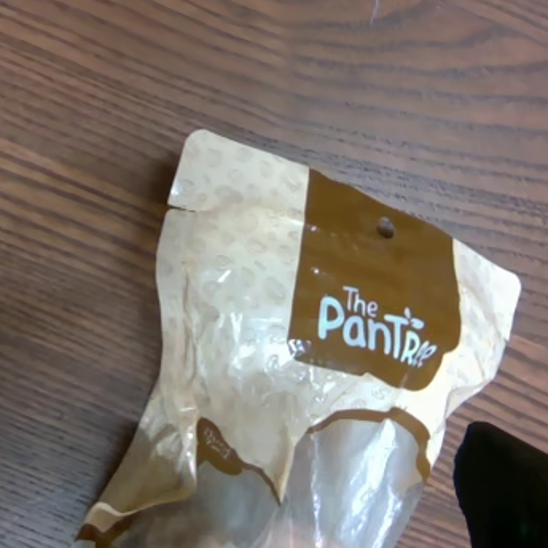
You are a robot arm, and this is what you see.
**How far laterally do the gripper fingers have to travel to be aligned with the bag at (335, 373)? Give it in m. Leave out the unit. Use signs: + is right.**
0.039

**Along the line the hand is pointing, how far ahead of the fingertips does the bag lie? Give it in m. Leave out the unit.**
0.055

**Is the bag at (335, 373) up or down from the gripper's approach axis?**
down

